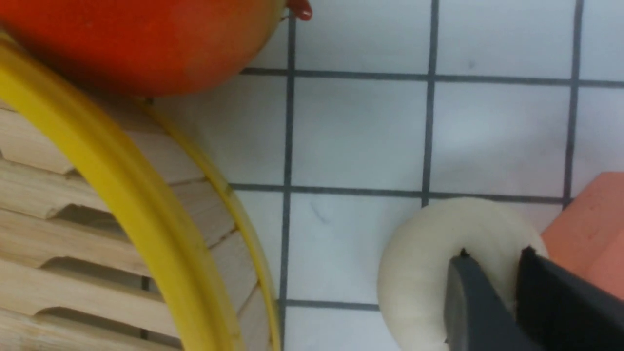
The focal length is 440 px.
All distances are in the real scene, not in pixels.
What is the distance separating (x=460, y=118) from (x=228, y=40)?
0.089 m

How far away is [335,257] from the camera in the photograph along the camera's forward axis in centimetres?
16.0

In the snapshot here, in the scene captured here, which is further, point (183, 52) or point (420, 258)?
point (420, 258)

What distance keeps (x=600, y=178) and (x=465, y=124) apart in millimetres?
46

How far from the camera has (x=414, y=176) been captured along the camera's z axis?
15.8 cm

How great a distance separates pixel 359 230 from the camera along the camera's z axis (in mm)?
160

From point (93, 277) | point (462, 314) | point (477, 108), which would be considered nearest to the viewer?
point (462, 314)

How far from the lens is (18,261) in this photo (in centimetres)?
12.9

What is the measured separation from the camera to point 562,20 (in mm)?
150

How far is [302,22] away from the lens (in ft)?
0.520

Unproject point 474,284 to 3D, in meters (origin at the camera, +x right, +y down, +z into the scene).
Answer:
(0.033, 0.022, 0.095)

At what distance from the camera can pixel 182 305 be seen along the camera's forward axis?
87 mm

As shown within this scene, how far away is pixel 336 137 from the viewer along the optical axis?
159mm

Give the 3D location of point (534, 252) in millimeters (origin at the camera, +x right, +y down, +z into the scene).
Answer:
(51, 17, 107)

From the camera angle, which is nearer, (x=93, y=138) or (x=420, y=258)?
(x=93, y=138)

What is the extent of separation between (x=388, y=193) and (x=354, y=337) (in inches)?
2.11

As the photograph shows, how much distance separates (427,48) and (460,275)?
90 mm

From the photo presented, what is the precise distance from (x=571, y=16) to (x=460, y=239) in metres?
0.088

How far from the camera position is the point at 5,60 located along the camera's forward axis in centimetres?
8.9

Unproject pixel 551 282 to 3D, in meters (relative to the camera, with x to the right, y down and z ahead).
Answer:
(0.049, 0.021, 0.094)

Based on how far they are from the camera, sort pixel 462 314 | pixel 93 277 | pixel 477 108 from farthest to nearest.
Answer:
1. pixel 477 108
2. pixel 93 277
3. pixel 462 314

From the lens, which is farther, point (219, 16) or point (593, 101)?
point (593, 101)

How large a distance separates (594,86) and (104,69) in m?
0.148
